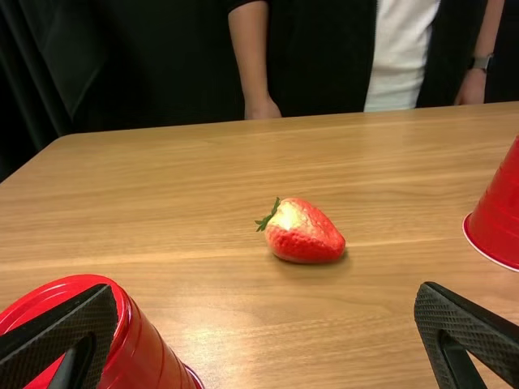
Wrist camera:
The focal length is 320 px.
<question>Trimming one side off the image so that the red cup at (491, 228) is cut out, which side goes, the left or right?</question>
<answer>Right.</answer>
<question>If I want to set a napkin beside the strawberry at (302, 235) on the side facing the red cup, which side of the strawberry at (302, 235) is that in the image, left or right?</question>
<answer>Right.</answer>
